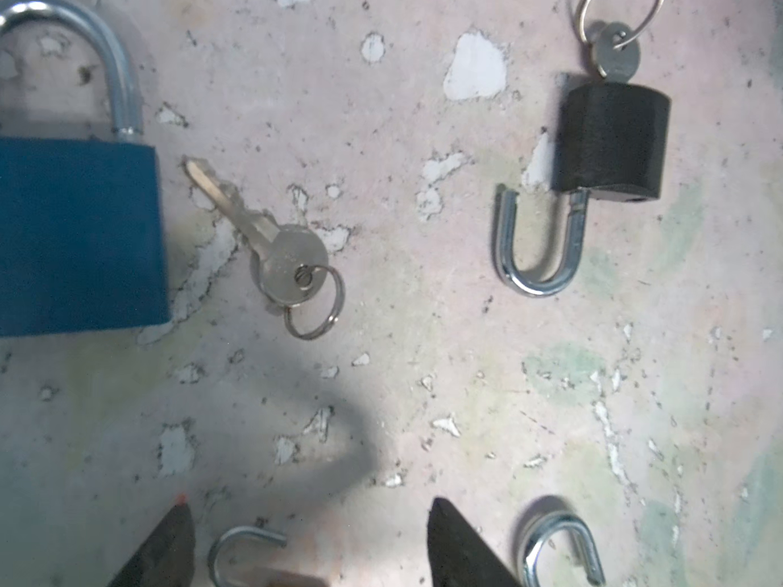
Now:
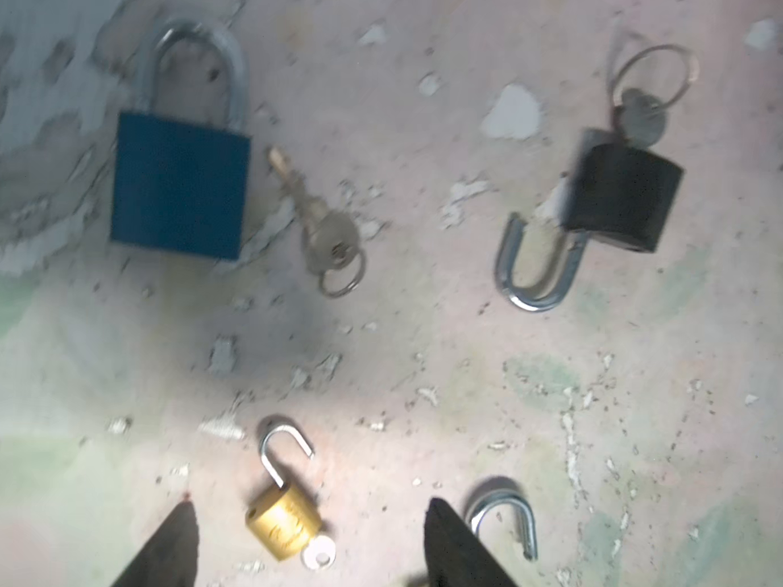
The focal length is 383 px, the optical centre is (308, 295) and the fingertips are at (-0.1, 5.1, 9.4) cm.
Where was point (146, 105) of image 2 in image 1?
out of view
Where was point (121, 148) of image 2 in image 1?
out of view
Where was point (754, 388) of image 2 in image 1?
[767, 322]
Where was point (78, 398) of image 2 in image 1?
out of view
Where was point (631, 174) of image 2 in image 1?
[620, 115]
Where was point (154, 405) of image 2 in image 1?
[91, 546]
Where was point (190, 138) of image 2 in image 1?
[61, 164]
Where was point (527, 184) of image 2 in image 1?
[507, 148]
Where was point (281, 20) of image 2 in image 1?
out of view
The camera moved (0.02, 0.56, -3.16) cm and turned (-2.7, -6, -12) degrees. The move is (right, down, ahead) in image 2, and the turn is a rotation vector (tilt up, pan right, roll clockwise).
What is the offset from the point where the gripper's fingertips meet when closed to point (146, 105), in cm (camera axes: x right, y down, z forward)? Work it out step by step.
Match in image 1: out of view, so can't triangulate
Depth ≈ 11.1 cm
Right of the camera ≈ -4.7 cm
Down from the camera ≈ -5.2 cm
Offset = (right, down, depth) − fingertips = (-4.7, -5.2, 11.1) − (-0.1, 5.1, 9.4) = (-4.6, -10.3, 1.7) cm
Is that point where the fingertips would close? no
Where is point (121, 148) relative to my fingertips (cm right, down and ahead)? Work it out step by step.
Match in image 1: out of view, so can't triangulate
Depth ≈ 10.6 cm
Right of the camera ≈ -5.2 cm
Down from the camera ≈ -3.8 cm
Offset = (right, down, depth) − fingertips = (-5.2, -3.8, 10.6) − (-0.1, 5.1, 9.4) = (-5.1, -8.9, 1.2) cm
Is that point where the fingertips would close? no
